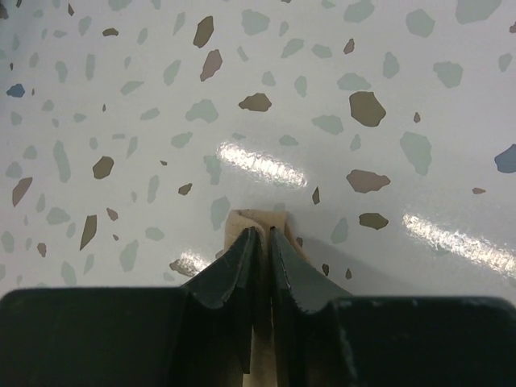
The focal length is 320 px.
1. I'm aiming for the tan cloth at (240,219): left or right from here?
left
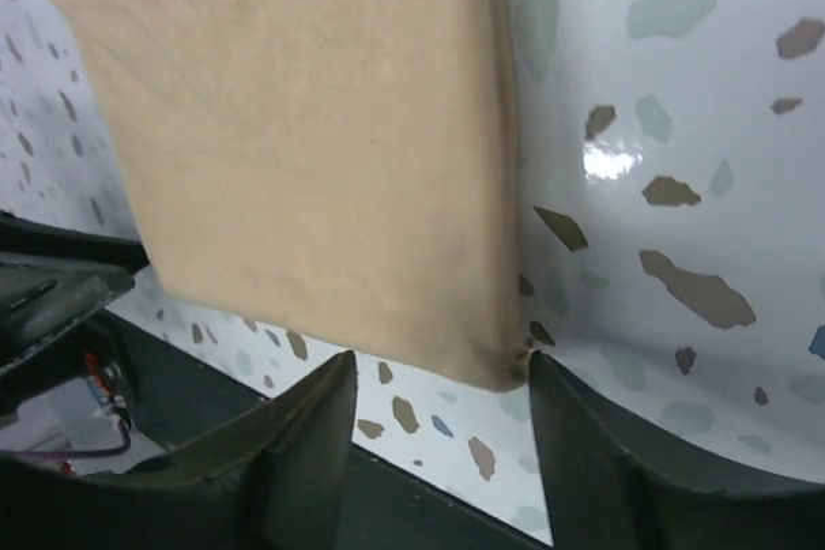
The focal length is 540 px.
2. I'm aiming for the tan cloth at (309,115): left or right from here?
left
